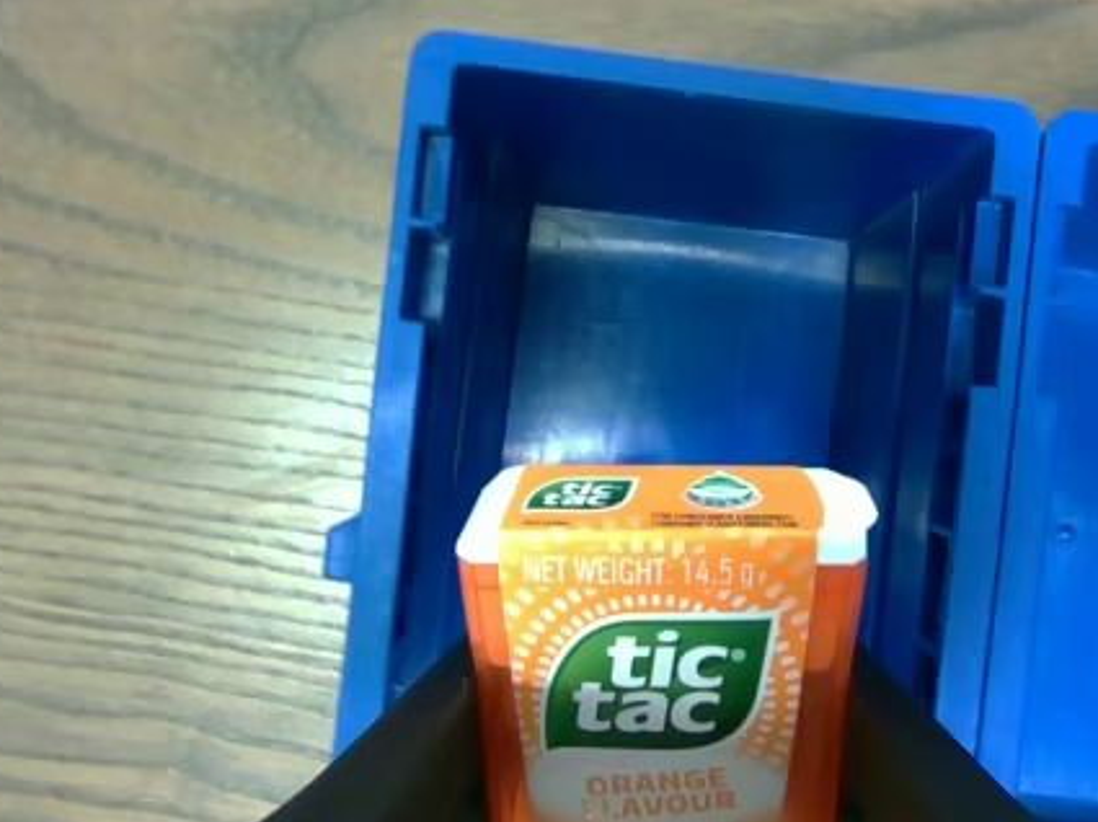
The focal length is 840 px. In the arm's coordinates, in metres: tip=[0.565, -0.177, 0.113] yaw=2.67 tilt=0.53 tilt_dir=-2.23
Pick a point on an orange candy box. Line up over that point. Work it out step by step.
Orange candy box: at (665, 663)
Spot straight below the gripper: (647, 689)
Gap right in the picture ≈ 0.001 m
Gap up in the picture ≈ 0.009 m
Picture right, in the arm's axes = (cos(yaw), sin(yaw)) = (cos(2.67), sin(2.67)) = (-0.891, 0.454)
Picture up, in the arm's axes = (-sin(yaw), cos(yaw)) = (-0.454, -0.891)
Move = gap right * picture right + gap up * picture up = 0.001 * (-0.891, 0.454) + 0.009 * (-0.454, -0.891) = (-0.005, -0.008) m
New position = tip + move = (0.565, -0.177) + (-0.005, -0.008) = (0.560, -0.185) m
Length of the move = sqrt((-0.005)^2 + (-0.008)^2) = 0.009 m
Lined up to begin with (within 0.02 m)? 0.009 < 0.02, so yes
